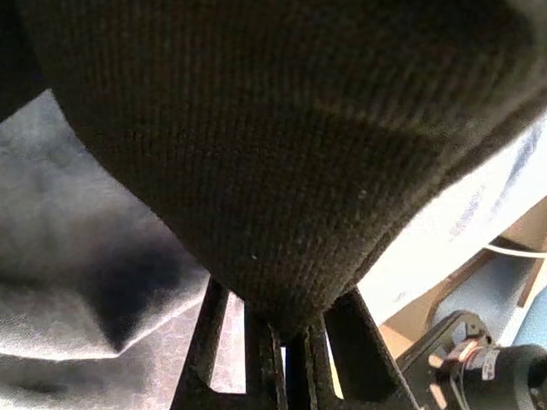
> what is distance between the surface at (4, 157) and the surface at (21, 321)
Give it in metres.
Somewhere around 0.035 m.
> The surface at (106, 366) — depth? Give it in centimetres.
Roughly 13.9 cm.
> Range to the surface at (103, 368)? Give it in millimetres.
Somewhere near 138 mm.
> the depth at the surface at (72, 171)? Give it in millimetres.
The depth is 119 mm.
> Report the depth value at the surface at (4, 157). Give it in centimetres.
The depth is 10.6 cm.
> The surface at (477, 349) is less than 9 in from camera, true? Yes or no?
No
